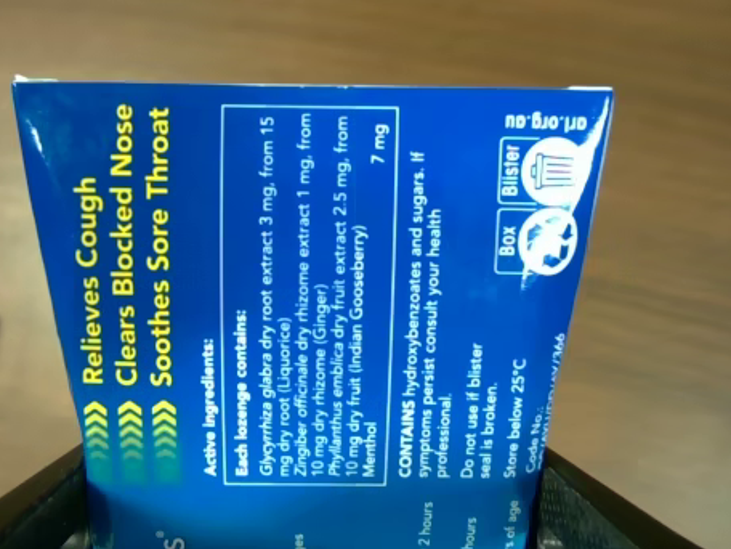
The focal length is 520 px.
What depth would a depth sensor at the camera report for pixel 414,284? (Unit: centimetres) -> 8.0
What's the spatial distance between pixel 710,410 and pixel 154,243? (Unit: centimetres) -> 34.3
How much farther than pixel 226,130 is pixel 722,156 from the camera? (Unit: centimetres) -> 26.2
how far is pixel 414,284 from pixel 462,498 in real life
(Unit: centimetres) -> 3.7
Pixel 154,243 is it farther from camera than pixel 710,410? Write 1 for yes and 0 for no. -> 0
